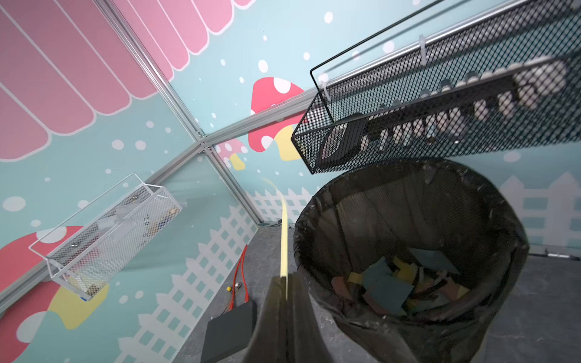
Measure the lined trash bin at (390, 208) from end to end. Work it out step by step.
Real size ≈ 25.7 cm
Opposite edges: (356, 342), (455, 162)
Size in the image = √((455 - 356)² + (342 - 162)²) = 205 px
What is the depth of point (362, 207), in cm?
42.4
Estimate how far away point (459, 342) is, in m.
0.186
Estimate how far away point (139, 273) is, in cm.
60.8
